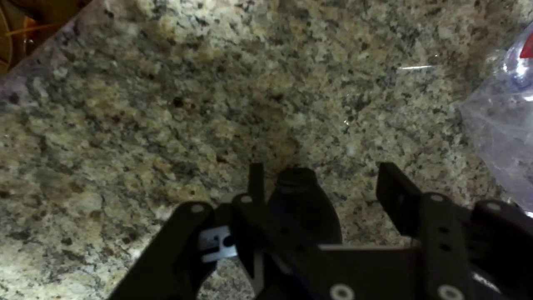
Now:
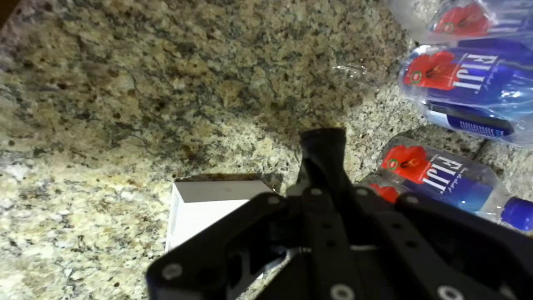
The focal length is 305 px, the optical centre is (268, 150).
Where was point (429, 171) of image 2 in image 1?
out of view
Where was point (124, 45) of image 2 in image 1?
[101, 155]
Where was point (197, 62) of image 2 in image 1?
[195, 189]
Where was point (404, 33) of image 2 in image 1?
[502, 190]
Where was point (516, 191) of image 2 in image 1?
out of view
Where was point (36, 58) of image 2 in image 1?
out of view
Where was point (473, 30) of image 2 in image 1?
out of view
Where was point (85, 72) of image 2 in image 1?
[39, 181]
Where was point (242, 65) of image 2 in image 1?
hidden
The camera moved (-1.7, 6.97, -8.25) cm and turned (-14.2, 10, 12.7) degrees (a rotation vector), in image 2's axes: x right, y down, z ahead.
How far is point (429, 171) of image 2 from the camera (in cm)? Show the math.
In image 1: out of view, so can't triangulate
Depth ≈ 37.3 cm
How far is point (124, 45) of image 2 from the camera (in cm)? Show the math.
In image 1: (101, 155)
Lens distortion: small
Without the rotation = (101, 155) rotated by (14.2, -10, -12.7) degrees = (18, 123)
Shift in x = 18 - 124 = -106 px
Pixels from centre = 18 - 268 = -250 px
Depth = (focal length · move right - pixels from centre · move ahead) / shift = (305 · (-1.7) - (-250) · (-8.25)) / (-106) = (-518.5 - 2062.5) / (-106) = -2581 / (-106) = 24.3 cm
